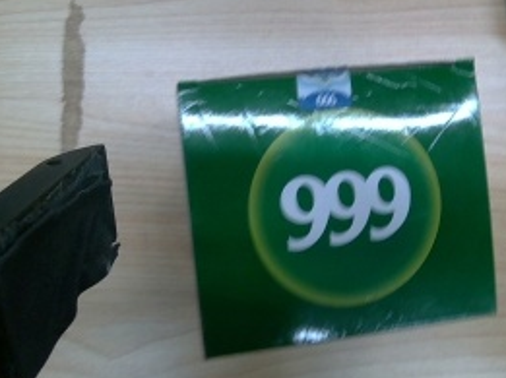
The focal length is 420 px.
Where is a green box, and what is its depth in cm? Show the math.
Location: (332, 154)
Endpoints: (193, 219), (486, 188)
Size in the image = sqrt((486 - 193)^2 + (219 - 188)^2) = 295 px
True size ≈ 8.3 cm
Depth = focal length * true size / size in the image = 420 * 8.3 / 295 = 11.8 cm
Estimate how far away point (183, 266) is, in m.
0.185
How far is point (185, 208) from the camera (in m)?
0.185
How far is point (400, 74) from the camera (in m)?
0.119
